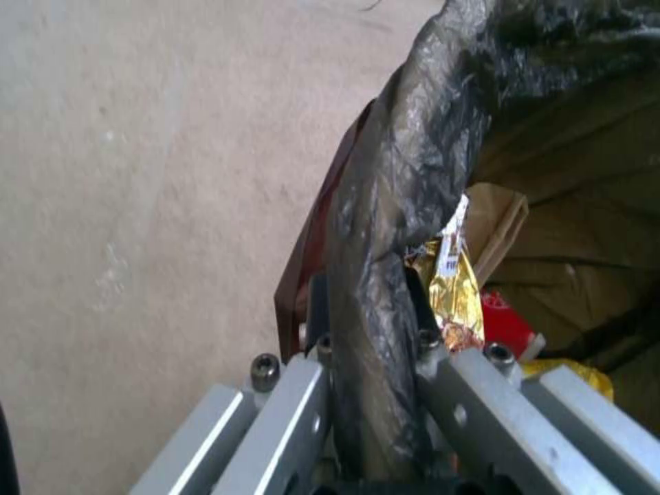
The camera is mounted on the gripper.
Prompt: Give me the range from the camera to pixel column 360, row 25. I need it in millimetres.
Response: I'd estimate 1014 millimetres.

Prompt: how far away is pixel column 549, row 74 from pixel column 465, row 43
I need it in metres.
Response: Best guess: 0.060 metres.

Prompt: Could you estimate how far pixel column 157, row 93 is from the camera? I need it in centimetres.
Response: Close to 61.0 centimetres.

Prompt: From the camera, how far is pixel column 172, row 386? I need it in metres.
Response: About 0.417 metres from the camera.

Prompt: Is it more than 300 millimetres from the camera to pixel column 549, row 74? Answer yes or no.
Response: No.

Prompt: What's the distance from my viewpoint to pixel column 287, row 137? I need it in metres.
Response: Approximately 0.646 metres.

